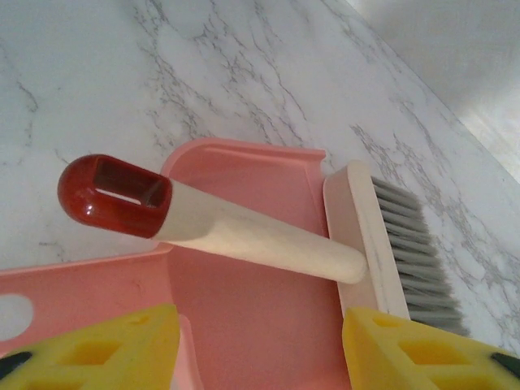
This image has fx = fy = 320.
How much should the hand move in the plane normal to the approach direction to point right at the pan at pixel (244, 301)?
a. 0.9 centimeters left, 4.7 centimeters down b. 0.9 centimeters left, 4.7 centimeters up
a
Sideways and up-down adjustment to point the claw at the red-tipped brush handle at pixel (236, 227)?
1.0 centimeters left, 0.9 centimeters up
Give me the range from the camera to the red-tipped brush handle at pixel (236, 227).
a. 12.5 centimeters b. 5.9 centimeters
a
